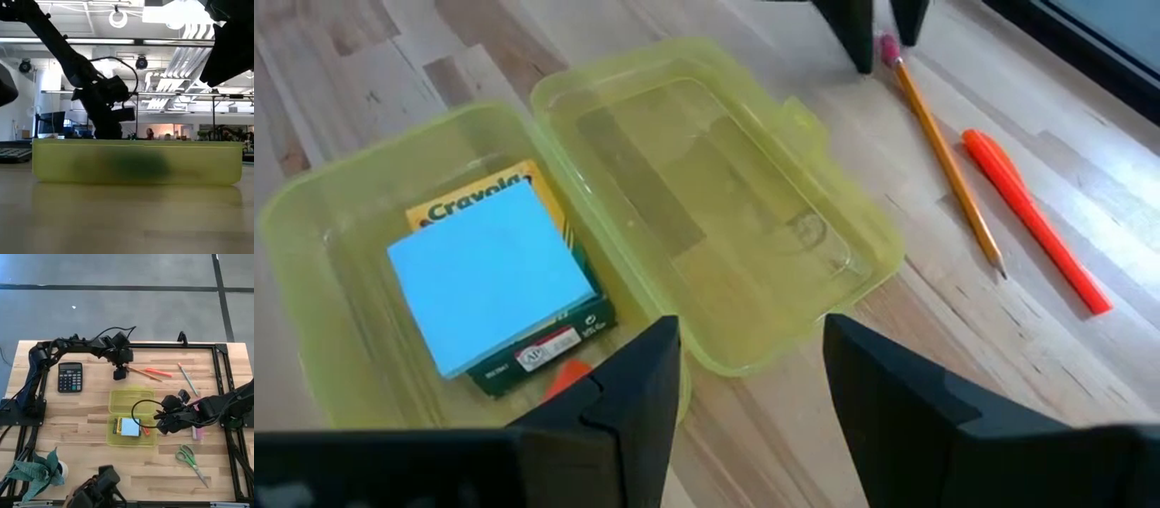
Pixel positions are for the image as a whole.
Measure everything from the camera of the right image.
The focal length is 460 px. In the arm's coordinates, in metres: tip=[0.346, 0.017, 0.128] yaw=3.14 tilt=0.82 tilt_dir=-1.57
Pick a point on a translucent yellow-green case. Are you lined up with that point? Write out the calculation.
Translucent yellow-green case: at (722, 197)
Where the gripper would land if lowered straight down: (734, 414)
Gap right in the image ≈ -0.006 m
Gap up in the image ≈ 0.130 m
Image right, in the arm's axes = (cos(yaw), sin(yaw)) = (cos(3.14), sin(3.14)) = (-1.000, 0.002)
Image up, in the arm's axes = (-sin(yaw), cos(yaw)) = (-0.002, -1.000)
Move = gap right × image right + gap up × image up = -0.006 × (-1.000, 0.002) + 0.130 × (-0.002, -1.000) = (0.006, -0.130) m
New position = tip + move = (0.346, 0.017) + (0.006, -0.130) = (0.352, -0.113) m
Distance to move = √(0.006² + (-0.130)²) = 0.130 m
Lined up (within 0.02 m)? 0.130 ≥ 0.02, so no
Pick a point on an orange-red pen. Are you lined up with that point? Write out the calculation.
Orange-red pen: at (1033, 218)
Where the gripper would land if lowered straight down: (734, 414)
Gap right in the image ≈ 0.189 m
Gap up in the image ≈ 0.116 m
Image right, in the arm's axes = (cos(yaw), sin(yaw)) = (cos(3.14), sin(3.14)) = (-1.000, 0.002)
Image up, in the arm's axes = (-sin(yaw), cos(yaw)) = (-0.002, -1.000)
Move = gap right × image right + gap up × image up = 0.189 × (-1.000, 0.002) + 0.116 × (-0.002, -1.000) = (-0.189, -0.116) m
New position = tip + move = (0.346, 0.017) + (-0.189, -0.116) = (0.157, -0.099) m
Distance to move = √((-0.189)² + (-0.116)²) = 0.222 m
Lined up (within 0.02 m)? 0.222 ≥ 0.02, so no
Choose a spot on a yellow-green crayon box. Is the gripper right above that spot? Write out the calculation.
Yellow-green crayon box: at (468, 202)
Where the gripper would land if lowered straight down: (734, 414)
Gap right in the image ≈ -0.143 m
Gap up in the image ≈ 0.103 m
Image right, in the arm's axes = (cos(yaw), sin(yaw)) = (cos(3.14), sin(3.14)) = (-1.000, 0.002)
Image up, in the arm's axes = (-sin(yaw), cos(yaw)) = (-0.002, -1.000)
Move = gap right × image right + gap up × image up = -0.143 × (-1.000, 0.002) + 0.103 × (-0.002, -1.000) = (0.143, -0.103) m
New position = tip + move = (0.346, 0.017) + (0.143, -0.103) = (0.489, -0.086) m
Distance to move = √(0.143² + (-0.103)²) = 0.176 m
Lined up (within 0.02 m)? 0.176 ≥ 0.02, so no
